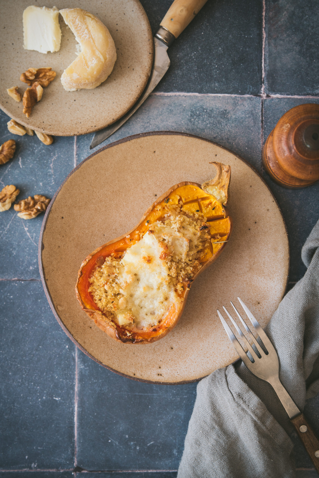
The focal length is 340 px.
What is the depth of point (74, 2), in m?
0.378
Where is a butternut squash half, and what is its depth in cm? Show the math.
Position in the image: (157, 261)
Edge pixels: (99, 327), (230, 171)
Size in the image = √((230 - 99)² + (327 - 171)²) = 204 px
Actual size ≈ 20.0 cm
Distance = focal length · actual size / size in the image = 340 · 20.0 / 204 = 33.3 cm
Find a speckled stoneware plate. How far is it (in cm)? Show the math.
Position in the image: (121, 208)
Edge pixels: (73, 172), (264, 325)
Size in the image = √((264 - 73)² + (325 - 172)²) = 245 px
Actual size ≈ 27.1 cm
Distance = focal length · actual size / size in the image = 340 · 27.1 / 245 = 37.6 cm
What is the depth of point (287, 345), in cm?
34.9
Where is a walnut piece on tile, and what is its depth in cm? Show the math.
Position in the image: (32, 206)
Edge pixels: (15, 210), (50, 199)
Size in the image = √((50 - 15)² + (210 - 199)²) = 37 px
Actual size ≈ 4.3 cm
Distance = focal length · actual size / size in the image = 340 · 4.3 / 37 = 39.5 cm
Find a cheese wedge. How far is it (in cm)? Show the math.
Position in the image: (90, 51)
Edge pixels: (84, 10), (89, 88)
Size in the image = √((89 - 84)² + (88 - 10)²) = 78 px
Actual size ≈ 8.4 cm
Distance = focal length · actual size / size in the image = 340 · 8.4 / 78 = 36.6 cm
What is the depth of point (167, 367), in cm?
36.9
